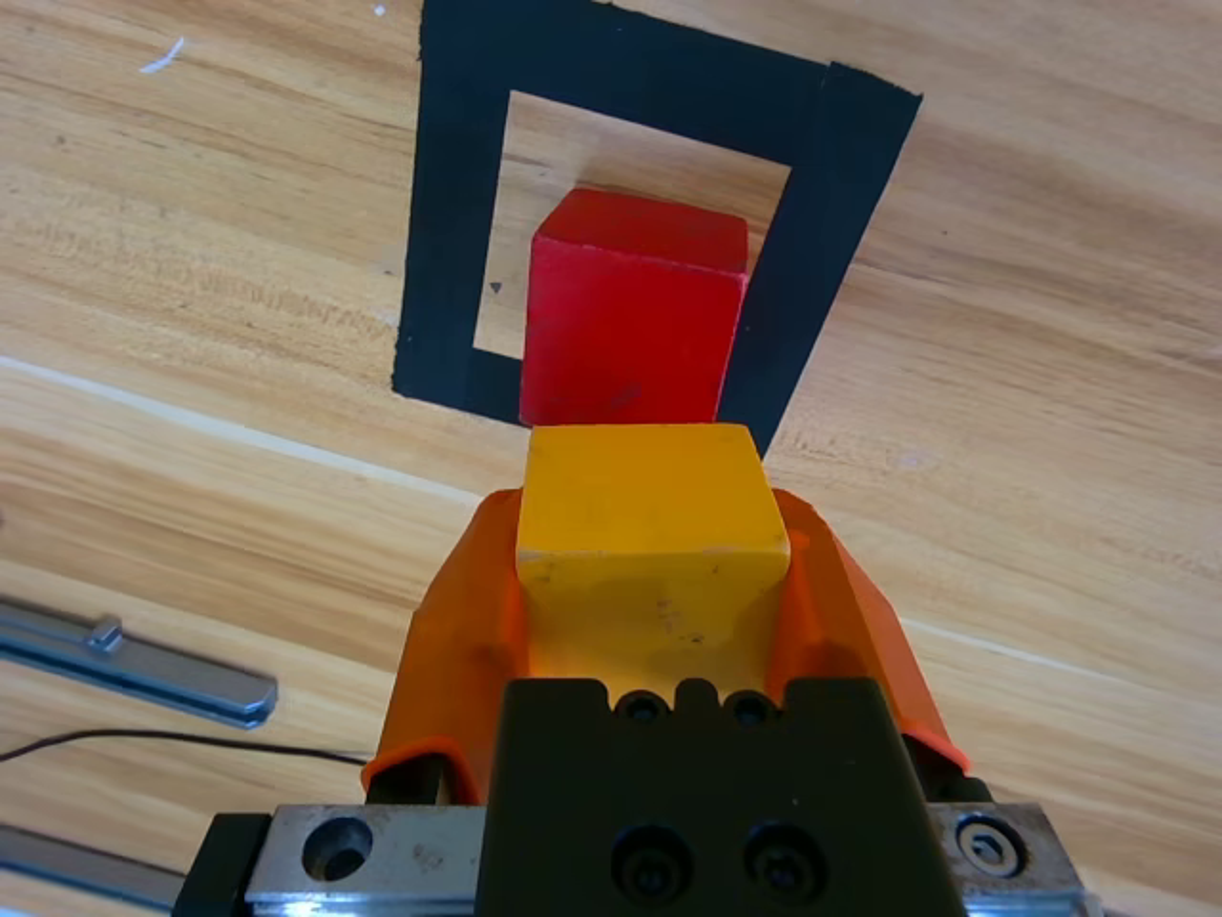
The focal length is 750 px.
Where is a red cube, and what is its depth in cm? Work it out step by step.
Pixel: (631, 325)
Opposite edges: (528, 304), (739, 319)
Apparent span = sqrt((739 - 528)**2 + (319 - 304)**2) = 212 px
Real span ~ 4.0 cm
Depth = focal length * real span / apparent span = 750 * 4.0 / 212 = 14.2 cm
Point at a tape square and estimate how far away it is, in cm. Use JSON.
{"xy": [449, 230], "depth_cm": 17.8}
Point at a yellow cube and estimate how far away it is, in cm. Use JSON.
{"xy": [650, 526], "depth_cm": 11.6}
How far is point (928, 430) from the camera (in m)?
0.188
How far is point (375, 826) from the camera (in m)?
0.079
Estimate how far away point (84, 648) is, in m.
0.277
